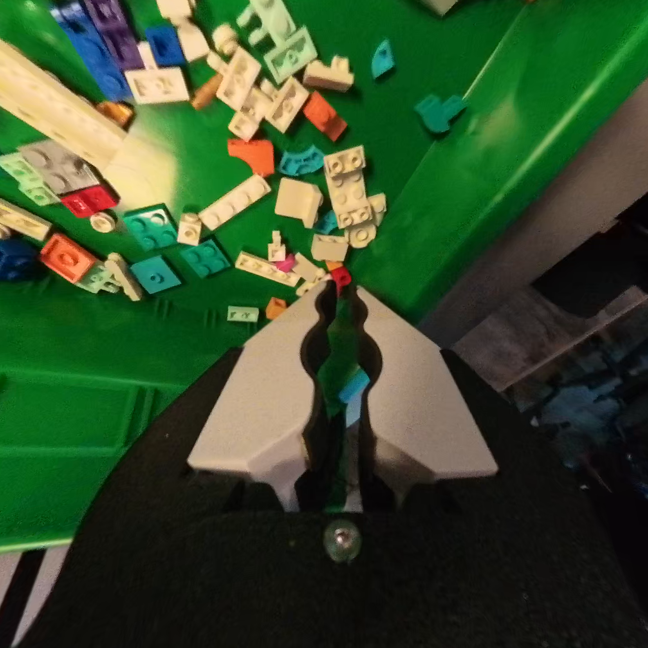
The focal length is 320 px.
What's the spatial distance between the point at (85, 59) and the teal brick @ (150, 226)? 5.4 centimetres
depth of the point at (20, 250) 13.0 centimetres
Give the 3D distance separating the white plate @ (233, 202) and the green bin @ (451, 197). 9.0 centimetres
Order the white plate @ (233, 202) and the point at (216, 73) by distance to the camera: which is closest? the point at (216, 73)
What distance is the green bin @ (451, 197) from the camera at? 12.4 centimetres
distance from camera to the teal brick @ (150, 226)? 13.5 centimetres
